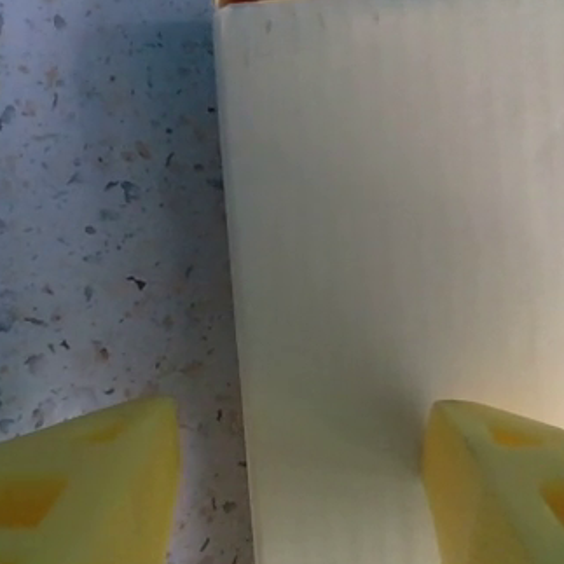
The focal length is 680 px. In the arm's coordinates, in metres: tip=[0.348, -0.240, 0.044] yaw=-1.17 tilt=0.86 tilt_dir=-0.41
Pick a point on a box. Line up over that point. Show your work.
Box: at (540, 168)
Spot straight below the gripper: (272, 422)
Gap right in the image ~ 0.030 m
Gap up in the image ~ 0.037 m
Image right, in the arm's axes = (cos(yaw), sin(yaw)) = (cos(-1.17), sin(-1.17)) = (0.390, -0.921)
Image up, in the arm's axes = (-sin(yaw), cos(yaw)) = (0.921, 0.390)
Move = gap right * image right + gap up * image up = 0.030 * (0.390, -0.921) + 0.037 * (0.921, 0.390) = (0.046, -0.013) m
Target = tip + move = (0.348, -0.240) + (0.046, -0.013) = (0.394, -0.253) m
Distance to move = sqrt(0.046**2 + (-0.013)**2) = 0.048 m
Already lined up (within 0.02 m)? 0.048 >= 0.02, so no
